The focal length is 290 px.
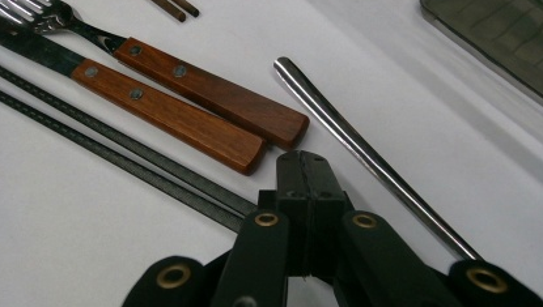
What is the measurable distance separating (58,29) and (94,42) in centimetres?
2.6

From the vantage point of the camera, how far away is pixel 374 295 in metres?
0.05

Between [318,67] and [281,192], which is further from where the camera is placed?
[318,67]

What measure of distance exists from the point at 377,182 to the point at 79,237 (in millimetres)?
118

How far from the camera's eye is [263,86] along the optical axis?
0.13 metres

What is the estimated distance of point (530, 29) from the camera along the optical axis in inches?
4.28

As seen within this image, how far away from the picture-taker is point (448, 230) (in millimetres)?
102

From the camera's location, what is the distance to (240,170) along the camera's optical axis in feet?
0.35

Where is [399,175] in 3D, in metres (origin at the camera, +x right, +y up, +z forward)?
(0.050, -0.009, 0.111)

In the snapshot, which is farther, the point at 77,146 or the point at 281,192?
the point at 77,146

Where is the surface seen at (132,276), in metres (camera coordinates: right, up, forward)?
(-0.050, -0.045, 0.103)

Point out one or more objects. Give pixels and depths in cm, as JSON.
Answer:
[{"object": "wooden-handled knife", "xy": [170, 116], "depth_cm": 11.6}]

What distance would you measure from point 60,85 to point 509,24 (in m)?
0.20

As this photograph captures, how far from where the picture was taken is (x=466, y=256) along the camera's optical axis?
9.9 cm

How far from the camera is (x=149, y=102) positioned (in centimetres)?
11.9

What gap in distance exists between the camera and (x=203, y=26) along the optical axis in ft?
0.48

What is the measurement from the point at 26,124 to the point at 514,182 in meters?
0.21

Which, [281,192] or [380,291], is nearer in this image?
[380,291]
